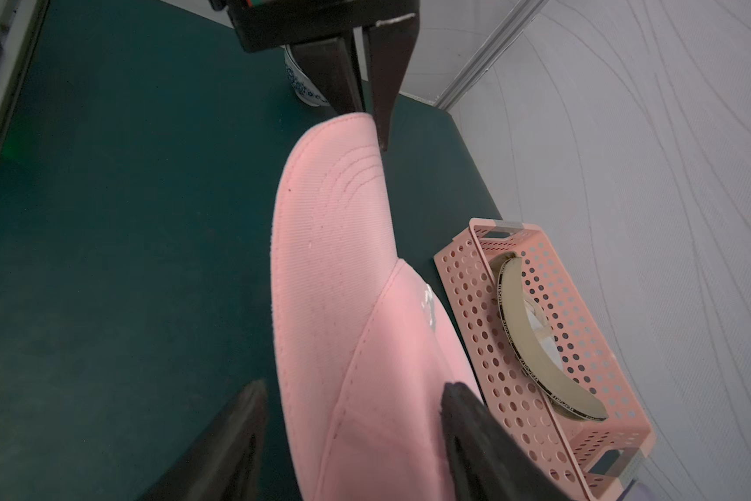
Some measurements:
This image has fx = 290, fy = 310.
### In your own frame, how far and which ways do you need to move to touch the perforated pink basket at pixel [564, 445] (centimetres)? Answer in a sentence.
In the end effector's own frame, reaching the perforated pink basket takes a move of 22.3 centimeters right, 23.3 centimeters down and 12.0 centimeters forward.

